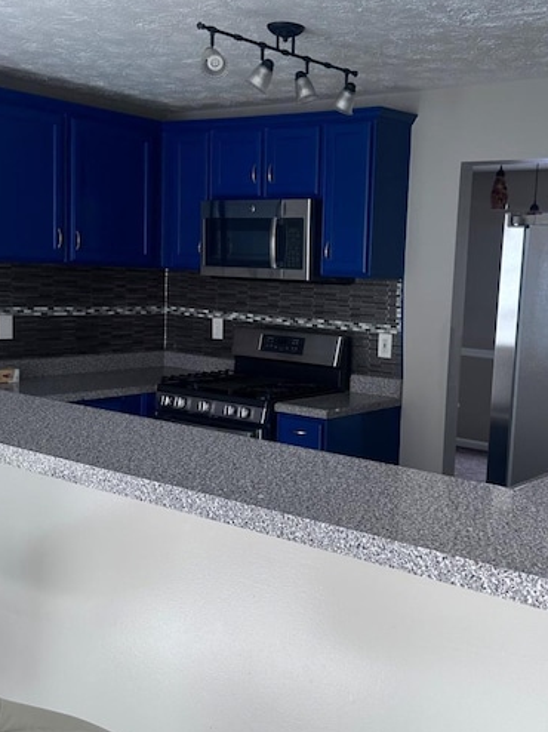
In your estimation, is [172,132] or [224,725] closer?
[224,725]

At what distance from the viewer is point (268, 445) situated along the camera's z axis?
5.88ft

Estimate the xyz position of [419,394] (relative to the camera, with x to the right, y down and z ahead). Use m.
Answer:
(0.69, 0.14, 4.41)

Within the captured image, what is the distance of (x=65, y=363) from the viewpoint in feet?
16.5

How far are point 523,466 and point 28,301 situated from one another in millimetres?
2918

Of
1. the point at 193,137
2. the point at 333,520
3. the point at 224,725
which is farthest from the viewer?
the point at 193,137

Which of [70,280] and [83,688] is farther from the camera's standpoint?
[70,280]

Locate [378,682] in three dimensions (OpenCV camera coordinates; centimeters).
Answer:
(16, 49, 145)

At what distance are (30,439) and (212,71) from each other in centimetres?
168

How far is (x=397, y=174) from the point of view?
4.32 metres

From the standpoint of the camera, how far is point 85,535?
6.22ft

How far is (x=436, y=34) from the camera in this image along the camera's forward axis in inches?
126

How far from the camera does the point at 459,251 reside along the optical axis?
425 centimetres

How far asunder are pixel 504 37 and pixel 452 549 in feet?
8.31

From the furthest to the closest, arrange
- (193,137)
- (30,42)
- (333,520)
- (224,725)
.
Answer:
(193,137)
(30,42)
(224,725)
(333,520)

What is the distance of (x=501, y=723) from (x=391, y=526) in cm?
34

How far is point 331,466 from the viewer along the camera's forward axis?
1.62 metres

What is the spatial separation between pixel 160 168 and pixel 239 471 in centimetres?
380

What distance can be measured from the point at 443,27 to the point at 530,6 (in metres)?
0.38

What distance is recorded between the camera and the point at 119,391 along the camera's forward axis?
4.59m

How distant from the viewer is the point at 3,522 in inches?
81.9

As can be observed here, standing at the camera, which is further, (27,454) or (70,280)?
(70,280)

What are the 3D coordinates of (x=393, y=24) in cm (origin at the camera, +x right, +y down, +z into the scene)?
(40, -113, 309)
